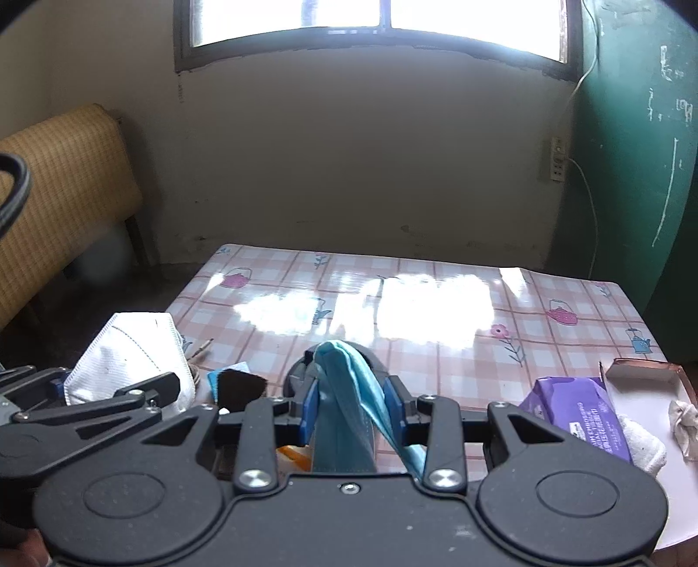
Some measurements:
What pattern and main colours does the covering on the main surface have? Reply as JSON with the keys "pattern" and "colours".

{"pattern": "plaid with small pictures", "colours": ["pink", "white"]}

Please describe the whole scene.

A black gripper reaches over a flat surface with a patterned cover, with a light blue piece of material between its jaws. A white mask-like item sits on the left, while a purple packet and a shallow open box are on the right. Behind them are a plain wall, a green panel and a padded yellowish piece of furniture.

Depth reading at the white mask at x=127, y=353? Tell me briefly.

15.5 cm.

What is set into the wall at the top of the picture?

It is a wide window with bright light coming through it.

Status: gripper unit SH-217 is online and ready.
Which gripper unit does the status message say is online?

The status message says gripper unit SH-217 is online.

Please tell me the depth of the blue mask at x=349, y=393 as seen from the camera. Tell me briefly.

Close to 12.8 cm.

Find the distance between pixel x=542, y=130 and the camera. Answer in a sentence.

It's roughly 85.2 cm from the lens.

